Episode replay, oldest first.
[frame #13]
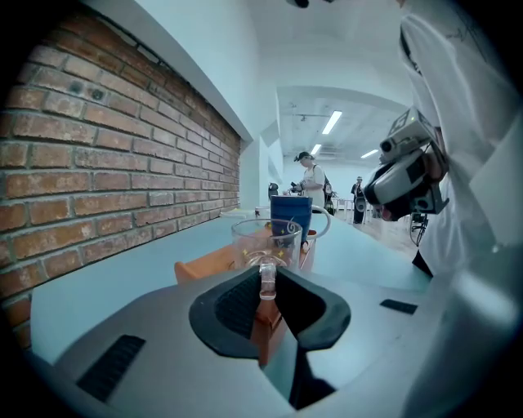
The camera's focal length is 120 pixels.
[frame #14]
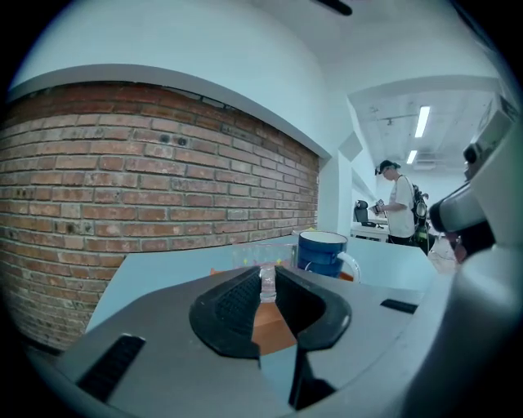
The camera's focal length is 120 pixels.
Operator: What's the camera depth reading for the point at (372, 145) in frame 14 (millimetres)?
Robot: Somewhere near 2849 millimetres.
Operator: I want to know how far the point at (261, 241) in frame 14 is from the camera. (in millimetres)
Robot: Maybe 647 millimetres.
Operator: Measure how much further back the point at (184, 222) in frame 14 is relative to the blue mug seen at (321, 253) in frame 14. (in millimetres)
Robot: The point at (184, 222) in frame 14 sits 289 millimetres further back.
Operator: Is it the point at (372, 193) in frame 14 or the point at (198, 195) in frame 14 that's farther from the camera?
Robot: The point at (372, 193) in frame 14, by depth.
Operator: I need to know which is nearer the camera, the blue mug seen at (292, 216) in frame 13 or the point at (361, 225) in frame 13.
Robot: The blue mug seen at (292, 216) in frame 13, I think.
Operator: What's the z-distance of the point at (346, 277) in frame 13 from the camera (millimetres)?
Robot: Around 212 millimetres.
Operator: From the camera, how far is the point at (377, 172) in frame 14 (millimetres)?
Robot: Around 3907 millimetres.
